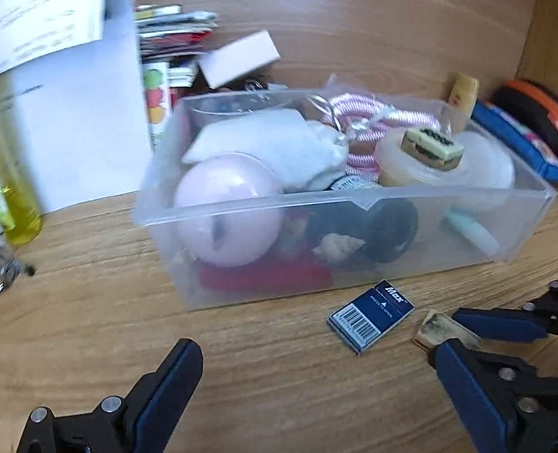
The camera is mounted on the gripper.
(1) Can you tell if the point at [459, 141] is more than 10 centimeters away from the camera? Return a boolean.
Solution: true
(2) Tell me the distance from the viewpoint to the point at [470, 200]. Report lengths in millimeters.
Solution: 136 millimeters
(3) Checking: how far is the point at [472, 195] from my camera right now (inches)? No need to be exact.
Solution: 5 inches
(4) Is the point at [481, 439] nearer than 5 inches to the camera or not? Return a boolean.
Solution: true
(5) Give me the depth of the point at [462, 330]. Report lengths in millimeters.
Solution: 141 millimeters
